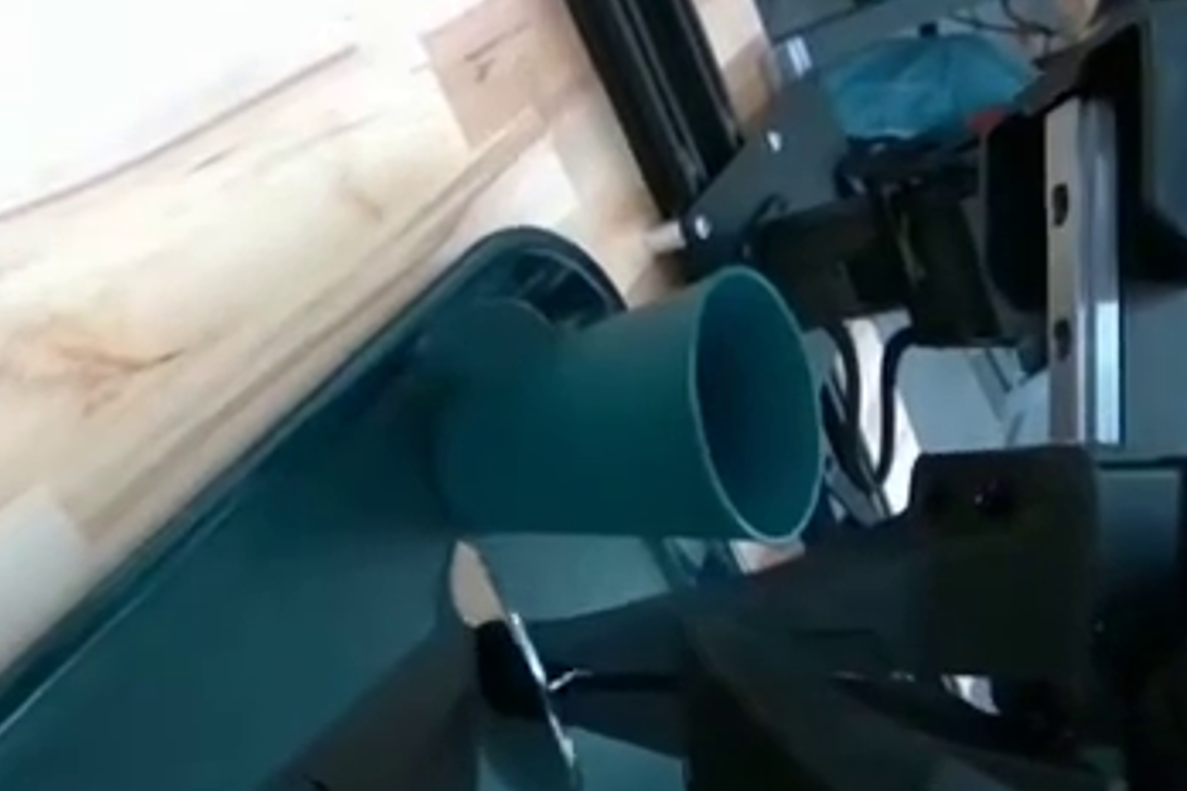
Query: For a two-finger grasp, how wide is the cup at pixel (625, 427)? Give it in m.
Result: 0.066 metres.
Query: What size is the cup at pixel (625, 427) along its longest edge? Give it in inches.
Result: 4.9 inches.
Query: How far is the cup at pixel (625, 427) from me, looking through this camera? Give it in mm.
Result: 313 millimetres.
